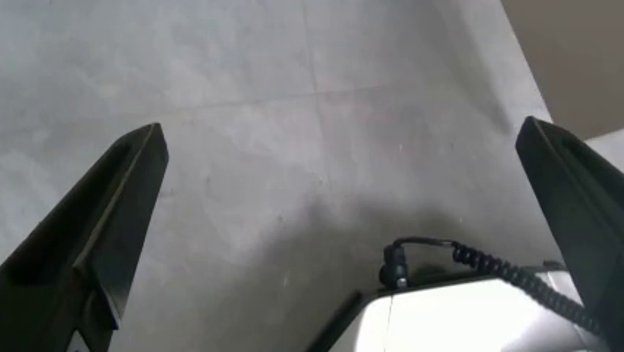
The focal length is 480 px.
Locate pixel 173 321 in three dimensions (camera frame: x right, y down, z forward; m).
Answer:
(-0.200, 0.210, 0.681)

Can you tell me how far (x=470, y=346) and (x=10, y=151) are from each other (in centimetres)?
69.8

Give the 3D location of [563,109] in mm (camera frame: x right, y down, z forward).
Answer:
(298, -79, 555)

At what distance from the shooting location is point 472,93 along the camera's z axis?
2.541ft

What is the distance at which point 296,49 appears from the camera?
0.76 metres

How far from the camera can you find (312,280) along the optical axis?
2.302 ft

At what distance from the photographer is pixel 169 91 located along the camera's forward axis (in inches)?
29.04

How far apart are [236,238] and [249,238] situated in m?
0.02

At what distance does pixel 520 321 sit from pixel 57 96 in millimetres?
713

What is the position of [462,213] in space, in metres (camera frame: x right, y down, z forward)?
(0.232, 0.058, 0.736)

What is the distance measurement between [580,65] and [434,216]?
30.8 centimetres

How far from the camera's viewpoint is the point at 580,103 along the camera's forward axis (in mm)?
526

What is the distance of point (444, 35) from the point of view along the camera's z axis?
30.68 inches

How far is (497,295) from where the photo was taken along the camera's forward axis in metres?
0.50

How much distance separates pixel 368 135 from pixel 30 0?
0.57m

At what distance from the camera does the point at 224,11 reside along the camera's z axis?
748mm

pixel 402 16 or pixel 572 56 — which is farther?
pixel 402 16

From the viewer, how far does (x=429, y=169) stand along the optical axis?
0.75 meters

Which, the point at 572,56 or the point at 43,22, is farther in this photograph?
the point at 43,22

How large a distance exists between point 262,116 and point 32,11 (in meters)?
0.40
